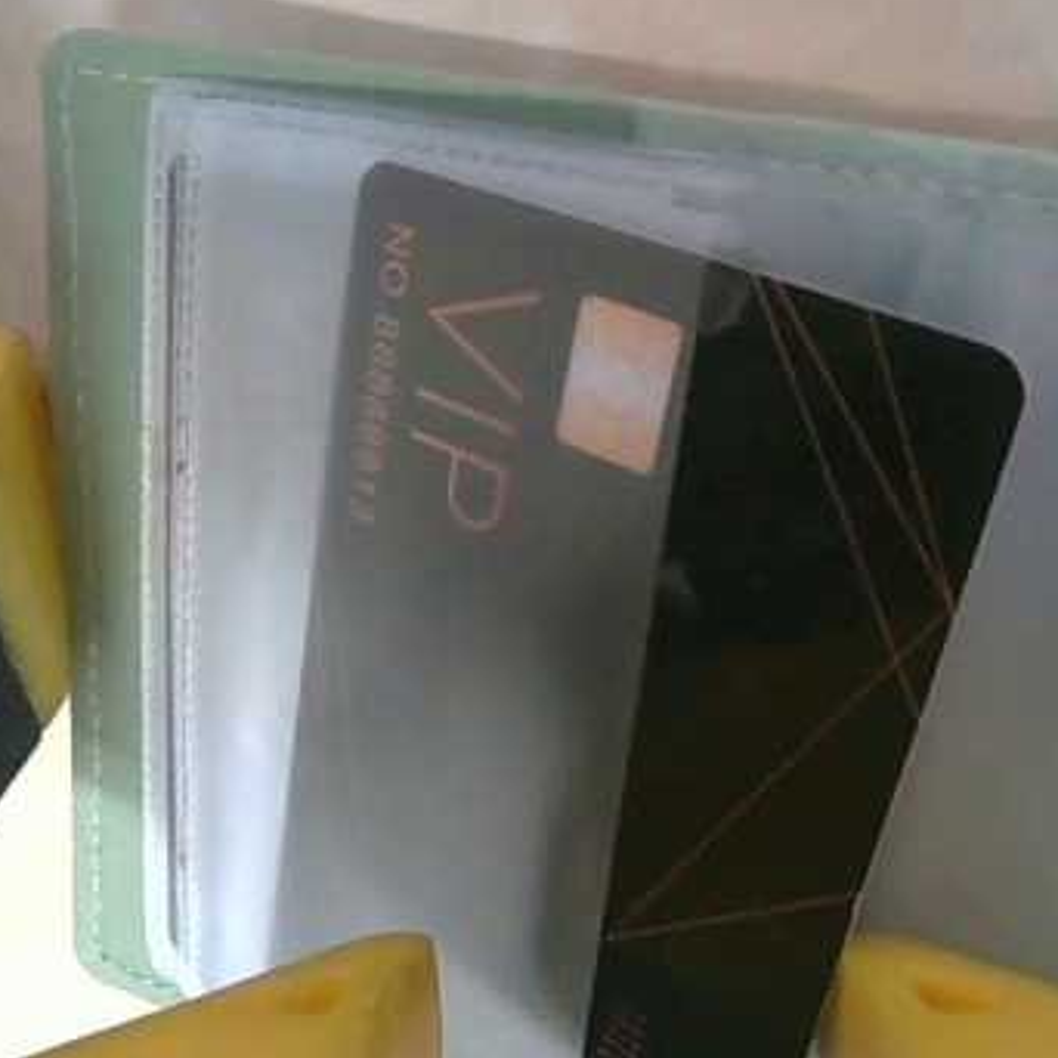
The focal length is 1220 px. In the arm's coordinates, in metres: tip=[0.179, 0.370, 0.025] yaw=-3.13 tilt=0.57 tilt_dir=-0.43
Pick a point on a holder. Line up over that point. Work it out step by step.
Holder: pixel (100, 397)
Going straight down, the gripper lands at: (677, 944)
Gap right in the picture ≈ -0.064 m
Gap up in the picture ≈ 0.042 m
Picture right, in the arm's axes = (cos(yaw), sin(yaw)) = (cos(-3.13), sin(-3.13)) = (-1.000, -0.012)
Picture up, in the arm's axes = (-sin(yaw), cos(yaw)) = (0.012, -1.000)
Move = gap right × picture right + gap up × picture up = -0.064 × (-1.000, -0.012) + 0.042 × (0.012, -1.000) = (0.065, -0.041) m
New position = tip + move = (0.179, 0.370) + (0.065, -0.041) = (0.244, 0.329) m
Distance to move = √(0.065² + (-0.041)²) = 0.077 m
Lined up before moving (within 0.02 m)? 0.077 ≥ 0.02, so no
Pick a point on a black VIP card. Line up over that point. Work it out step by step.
Black VIP card: pixel (685, 709)
Going straight down, the gripper lands at: (677, 944)
Gap right in the picture ≈ 0.001 m
Gap up in the picture ≈ 0.021 m
Picture right, in the arm's axes = (cos(yaw), sin(yaw)) = (cos(-3.13), sin(-3.13)) = (-1.000, -0.012)
Picture up, in the arm's axes = (-sin(yaw), cos(yaw)) = (0.012, -1.000)
Move = gap right × picture right + gap up × picture up = 0.001 × (-1.000, -0.012) + 0.021 × (0.012, -1.000) = (-0.001, -0.021) m
New position = tip + move = (0.179, 0.370) + (-0.001, -0.021) = (0.178, 0.349) m
Distance to move = √((-0.001)² + (-0.021)²) = 0.021 m
Lined up before moving (within 0.02 m)? 0.021 ≥ 0.02, so no
